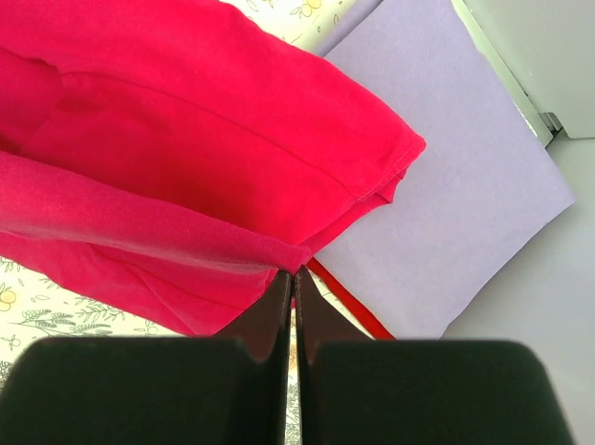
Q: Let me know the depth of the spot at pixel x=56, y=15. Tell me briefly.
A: The spot at pixel x=56, y=15 has a depth from the camera of 9.5 in.
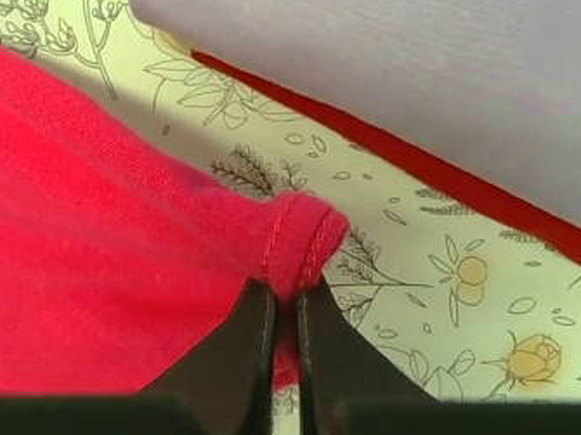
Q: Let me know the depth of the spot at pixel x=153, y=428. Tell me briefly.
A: The spot at pixel x=153, y=428 has a depth from the camera of 1.3 in.
